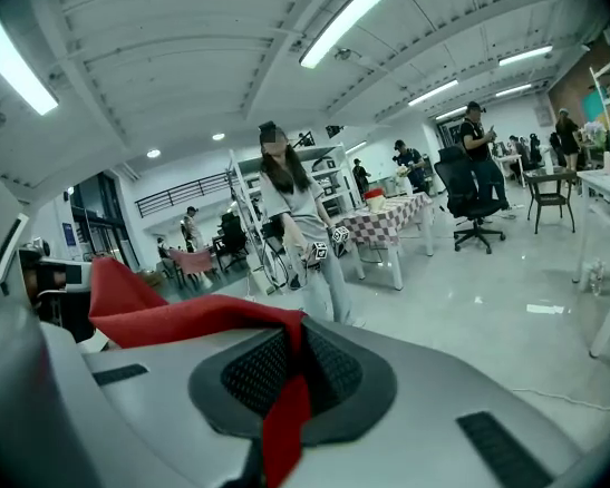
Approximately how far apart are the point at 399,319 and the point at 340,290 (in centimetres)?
51.2

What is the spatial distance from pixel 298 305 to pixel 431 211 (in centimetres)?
175.0

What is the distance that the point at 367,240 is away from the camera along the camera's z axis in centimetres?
149.8

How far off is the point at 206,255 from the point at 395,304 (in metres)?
2.901

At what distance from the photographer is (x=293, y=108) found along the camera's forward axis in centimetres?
253.7

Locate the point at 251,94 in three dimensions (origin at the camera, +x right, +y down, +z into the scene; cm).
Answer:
(-71.9, -203.8, 174.8)

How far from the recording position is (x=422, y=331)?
922 mm

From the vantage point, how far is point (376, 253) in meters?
2.281

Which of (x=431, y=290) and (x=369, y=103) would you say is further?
(x=369, y=103)

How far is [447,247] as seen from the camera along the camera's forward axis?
1.652 meters

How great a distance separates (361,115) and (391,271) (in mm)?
3875

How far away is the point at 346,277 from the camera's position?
6.485ft

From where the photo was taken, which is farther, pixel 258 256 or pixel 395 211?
pixel 258 256

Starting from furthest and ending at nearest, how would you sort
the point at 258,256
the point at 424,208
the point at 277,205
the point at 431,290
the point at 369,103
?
the point at 369,103
the point at 258,256
the point at 424,208
the point at 431,290
the point at 277,205

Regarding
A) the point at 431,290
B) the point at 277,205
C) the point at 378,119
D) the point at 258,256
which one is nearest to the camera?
the point at 277,205

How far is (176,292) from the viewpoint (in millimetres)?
2763

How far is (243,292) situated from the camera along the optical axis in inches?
92.92

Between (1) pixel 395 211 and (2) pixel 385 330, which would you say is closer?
(2) pixel 385 330

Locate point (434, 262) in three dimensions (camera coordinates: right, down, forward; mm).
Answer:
(1375, 204, 1541)

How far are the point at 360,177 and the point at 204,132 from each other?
11.717ft

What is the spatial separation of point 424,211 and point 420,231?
1084 mm

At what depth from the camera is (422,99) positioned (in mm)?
2291

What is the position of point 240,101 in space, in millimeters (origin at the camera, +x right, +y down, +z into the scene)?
(-941, -2085, 1908)
